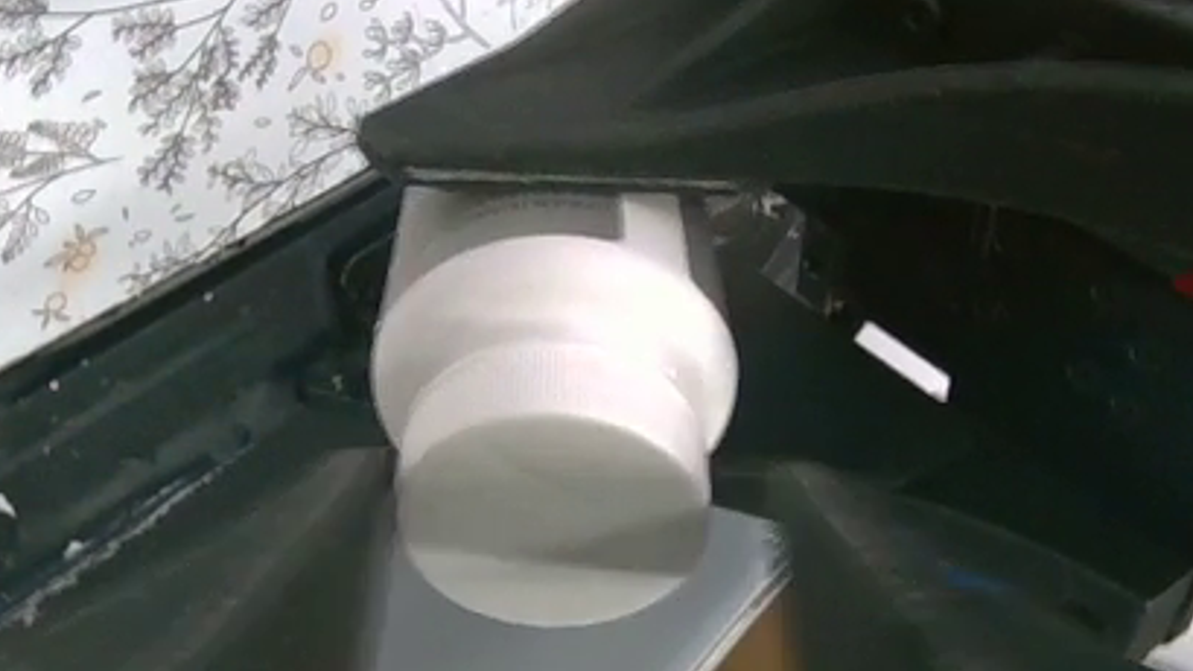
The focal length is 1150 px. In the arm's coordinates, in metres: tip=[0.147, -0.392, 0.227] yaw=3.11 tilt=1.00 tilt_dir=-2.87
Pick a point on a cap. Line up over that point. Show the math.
Cap: pixel (555, 491)
Going straight down, the gripper lands at: (576, 481)
Error right in the image ~ -0.010 m
Error up in the image ~ 0.007 m
Image right, in the arm's axes = (cos(yaw), sin(yaw)) = (cos(3.11), sin(3.11)) = (-1.000, 0.032)
Image up, in the arm's axes = (-sin(yaw), cos(yaw)) = (-0.032, -1.000)
Move = error right * image right + error up * image up = -0.010 * (-1.000, 0.032) + 0.007 * (-0.032, -1.000) = (0.010, -0.007) m
Goal = tip + move = (0.147, -0.392) + (0.010, -0.007) = (0.157, -0.399) m
Length of the move = sqrt(0.010**2 + (-0.007)**2) = 0.012 m
Lined up already (within 0.02 m)? 0.012 < 0.02, so yes
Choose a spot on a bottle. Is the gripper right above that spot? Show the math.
Bottle: pixel (555, 363)
Going straight down, the gripper lands at: (576, 481)
Error right in the image ~ -0.005 m
Error up in the image ~ 0.022 m
Image right, in the arm's axes = (cos(yaw), sin(yaw)) = (cos(3.11), sin(3.11)) = (-1.000, 0.032)
Image up, in the arm's axes = (-sin(yaw), cos(yaw)) = (-0.032, -1.000)
Move = error right * image right + error up * image up = -0.005 * (-1.000, 0.032) + 0.022 * (-0.032, -1.000) = (0.004, -0.022) m
Goal = tip + move = (0.147, -0.392) + (0.004, -0.022) = (0.151, -0.414) m
Length of the move = sqrt(0.004**2 + (-0.022)**2) = 0.022 m
Lined up (within 0.02 m)? 0.022 >= 0.02, so no
